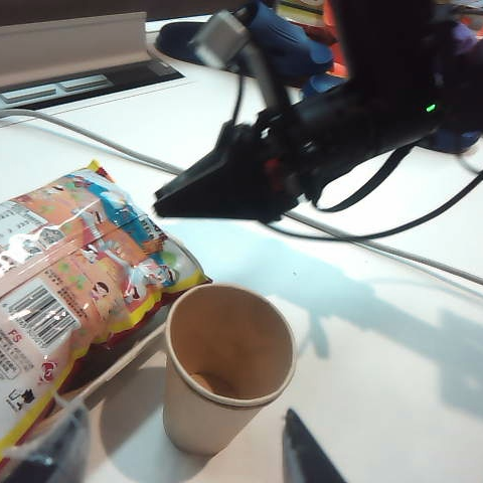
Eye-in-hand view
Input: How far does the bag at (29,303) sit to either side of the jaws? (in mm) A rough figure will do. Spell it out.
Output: left by ninety-eight millimetres
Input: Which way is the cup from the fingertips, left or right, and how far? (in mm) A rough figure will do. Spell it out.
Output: right by eight millimetres
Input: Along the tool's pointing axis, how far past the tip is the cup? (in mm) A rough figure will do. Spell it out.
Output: one hundred seventy-two millimetres
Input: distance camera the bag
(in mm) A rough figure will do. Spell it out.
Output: two hundred forty-five millimetres
